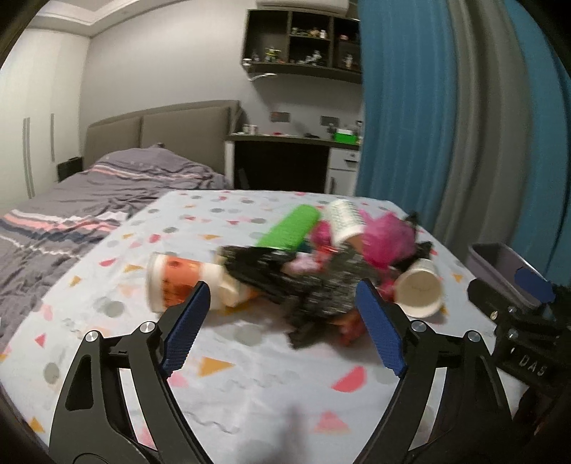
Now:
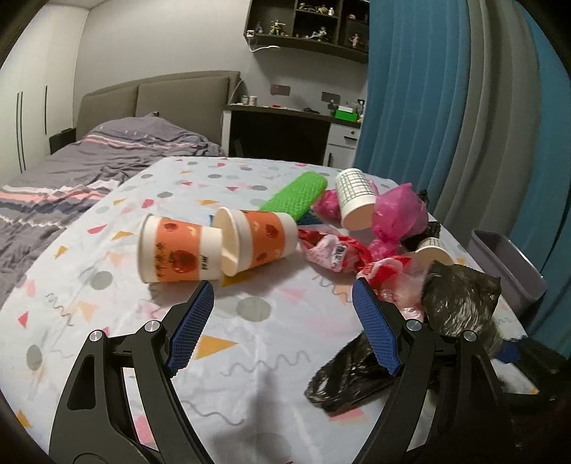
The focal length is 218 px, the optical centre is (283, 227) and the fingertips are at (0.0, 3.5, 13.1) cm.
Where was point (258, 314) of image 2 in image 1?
[253, 340]
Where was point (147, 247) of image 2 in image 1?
[155, 282]
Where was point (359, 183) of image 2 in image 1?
[349, 213]
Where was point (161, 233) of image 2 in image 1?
[166, 270]
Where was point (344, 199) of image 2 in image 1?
[335, 230]
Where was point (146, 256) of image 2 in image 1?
[154, 289]
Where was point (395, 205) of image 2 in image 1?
[381, 234]
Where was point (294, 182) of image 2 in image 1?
[291, 214]
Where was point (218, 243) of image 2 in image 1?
[218, 278]
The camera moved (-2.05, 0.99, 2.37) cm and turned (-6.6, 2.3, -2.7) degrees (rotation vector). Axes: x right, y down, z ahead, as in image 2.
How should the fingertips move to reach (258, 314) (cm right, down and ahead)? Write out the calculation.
Match in image 1: (253, 340)
Lens distortion: too large to triangulate
Estimated depth ≈ 18.8 cm
Right of the camera ≈ -2.3 cm
Down from the camera ≈ 8.0 cm
Offset = (right, down, depth) - fingertips = (-2.3, 8.0, 18.8) - (0.0, 3.5, 13.1) = (-2.3, 4.5, 5.7) cm
Between the fingers? no
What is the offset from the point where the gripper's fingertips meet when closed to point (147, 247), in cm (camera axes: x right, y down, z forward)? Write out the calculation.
Match in image 1: (155, 282)
Lens distortion: too large to triangulate
Estimated depth ≈ 16.1 cm
Right of the camera ≈ -11.7 cm
Down from the camera ≈ 1.7 cm
Offset = (right, down, depth) - fingertips = (-11.7, 1.7, 16.1) - (0.0, 3.5, 13.1) = (-11.7, -1.8, 3.0) cm
Between the fingers? no
